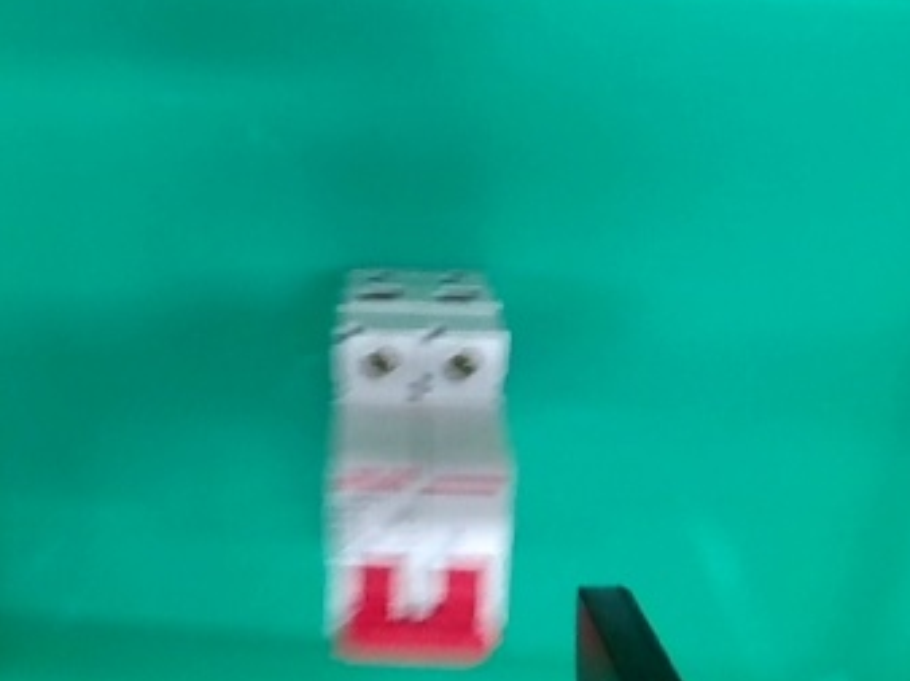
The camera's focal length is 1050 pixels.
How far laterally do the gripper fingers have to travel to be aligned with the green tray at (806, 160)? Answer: right by 4.8 inches
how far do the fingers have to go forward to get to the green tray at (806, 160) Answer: 3.7 inches
